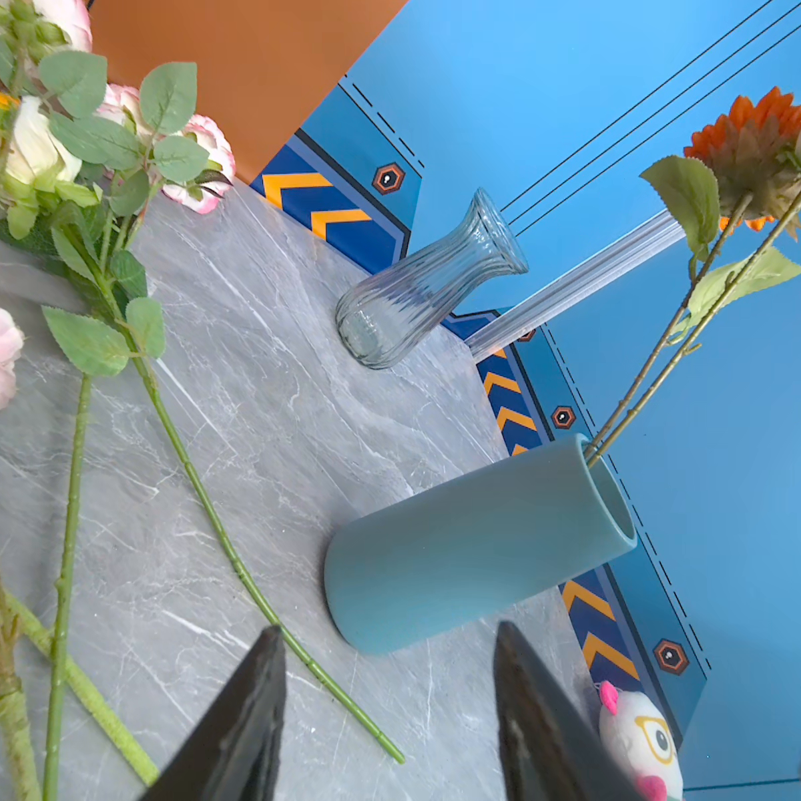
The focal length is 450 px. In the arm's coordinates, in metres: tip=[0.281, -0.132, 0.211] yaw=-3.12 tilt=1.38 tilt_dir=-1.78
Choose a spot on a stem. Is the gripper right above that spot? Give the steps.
Stem: pixel (85, 388)
Spot straight below the gripper: (42, 767)
Gap right in the picture ≈ -0.055 m, after correcting for the viewing angle (in raw pixels, the point is right of the landing spot)
Gap up in the picture ≈ 0.154 m
Picture right, in the arm's axes = (cos(yaw), sin(yaw)) = (cos(-3.12), sin(-3.12)) = (-1.000, -0.022)
Picture up, in the arm's axes = (-sin(yaw), cos(yaw)) = (0.022, -1.000)
Move = gap right × picture right + gap up × picture up = -0.055 × (-1.000, -0.022) + 0.154 × (0.022, -1.000) = (0.058, -0.153) m
Goal = tip + move = (0.281, -0.132) + (0.058, -0.153) = (0.339, -0.285) m
Distance to move = √(0.058² + (-0.153)²) = 0.164 m
Lined up (within 0.02 m)? 0.164 ≥ 0.02, so no
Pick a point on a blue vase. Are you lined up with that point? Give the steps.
Blue vase: pixel (458, 552)
Spot straight below the gripper: (42, 767)
Gap right in the picture ≈ 0.159 m
Gap up in the picture ≈ 0.111 m
Picture right, in the arm's axes = (cos(yaw), sin(yaw)) = (cos(-3.12), sin(-3.12)) = (-1.000, -0.022)
Picture up, in the arm's axes = (-sin(yaw), cos(yaw)) = (0.022, -1.000)
Move = gap right × picture right + gap up × picture up = 0.159 × (-1.000, -0.022) + 0.111 × (0.022, -1.000) = (-0.157, -0.114) m
Goal = tip + move = (0.281, -0.132) + (-0.157, -0.114) = (0.124, -0.246) m
Distance to move = √((-0.157)² + (-0.114)²) = 0.194 m
Lined up (within 0.02 m)? 0.194 ≥ 0.02, so no
